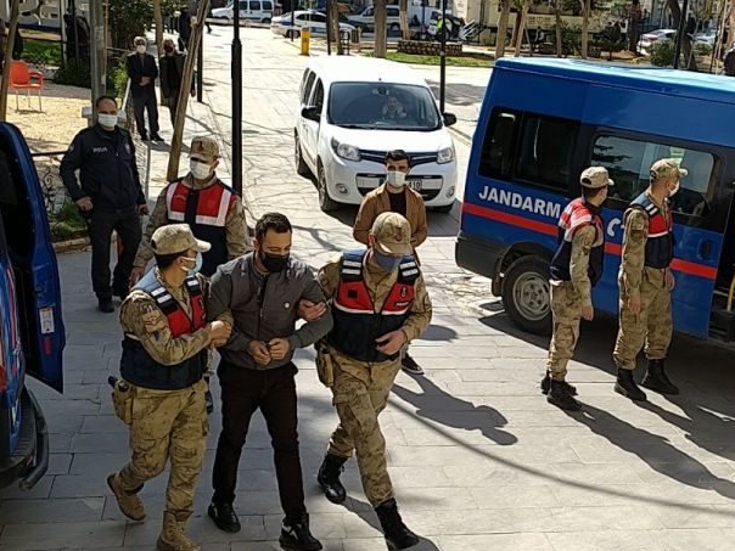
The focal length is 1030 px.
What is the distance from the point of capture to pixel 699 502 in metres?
5.95

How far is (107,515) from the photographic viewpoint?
18.3 ft

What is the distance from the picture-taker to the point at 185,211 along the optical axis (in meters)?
6.80

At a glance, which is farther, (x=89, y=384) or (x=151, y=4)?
(x=151, y=4)

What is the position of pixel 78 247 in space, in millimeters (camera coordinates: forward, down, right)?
(10874, -276, -2931)

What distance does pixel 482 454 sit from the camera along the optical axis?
6.54 m

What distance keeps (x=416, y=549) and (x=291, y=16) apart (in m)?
47.8

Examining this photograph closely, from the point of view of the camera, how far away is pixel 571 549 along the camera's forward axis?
538cm

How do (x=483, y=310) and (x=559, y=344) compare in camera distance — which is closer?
(x=559, y=344)

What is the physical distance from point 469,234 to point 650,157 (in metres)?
1.92

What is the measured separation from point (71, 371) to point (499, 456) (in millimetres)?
3179

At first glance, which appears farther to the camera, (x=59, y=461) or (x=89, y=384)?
(x=89, y=384)

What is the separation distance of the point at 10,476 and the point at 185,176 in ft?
8.40

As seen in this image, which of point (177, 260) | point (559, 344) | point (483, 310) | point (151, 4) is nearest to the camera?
point (177, 260)

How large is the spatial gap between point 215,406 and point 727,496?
11.3 ft

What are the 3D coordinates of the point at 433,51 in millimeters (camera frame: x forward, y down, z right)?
(39683, -8530, 2565)

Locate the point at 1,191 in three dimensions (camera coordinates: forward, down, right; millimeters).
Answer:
(6559, -505, -2217)

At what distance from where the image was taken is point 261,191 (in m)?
14.6

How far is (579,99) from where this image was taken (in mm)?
8502

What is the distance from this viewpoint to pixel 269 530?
5.47 metres

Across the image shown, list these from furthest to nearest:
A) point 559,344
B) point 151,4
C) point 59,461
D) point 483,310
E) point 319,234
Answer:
point 151,4
point 319,234
point 483,310
point 559,344
point 59,461

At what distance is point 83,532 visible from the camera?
5396 millimetres

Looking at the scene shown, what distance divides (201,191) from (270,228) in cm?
201
